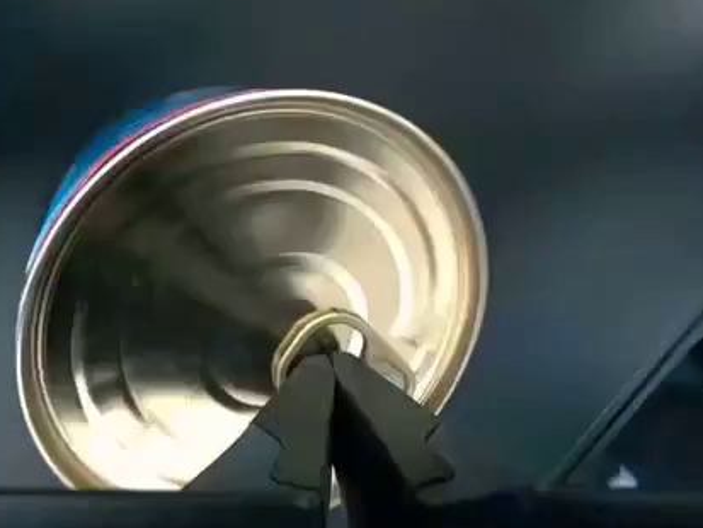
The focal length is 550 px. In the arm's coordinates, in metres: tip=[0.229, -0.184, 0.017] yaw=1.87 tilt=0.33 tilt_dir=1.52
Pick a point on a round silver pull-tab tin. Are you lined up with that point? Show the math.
Round silver pull-tab tin: at (262, 205)
Spot straight below the gripper: (301, 332)
Offset right in the picture ≈ -0.006 m
Offset up in the picture ≈ 0.028 m
Picture right, in the arm's axes = (cos(yaw), sin(yaw)) = (cos(1.87), sin(1.87)) = (-0.295, 0.956)
Picture up, in the arm's axes = (-sin(yaw), cos(yaw)) = (-0.956, -0.295)
Move = offset right · picture right + offset up · picture up = -0.006 · (-0.295, 0.956) + 0.028 · (-0.956, -0.295) = (-0.025, -0.014) m
New position = tip + move = (0.229, -0.184) + (-0.025, -0.014) = (0.204, -0.198) m
Distance to move = √((-0.025)² + (-0.014)²) = 0.029 m
Lined up (within 0.02 m)? 0.029 ≥ 0.02, so no
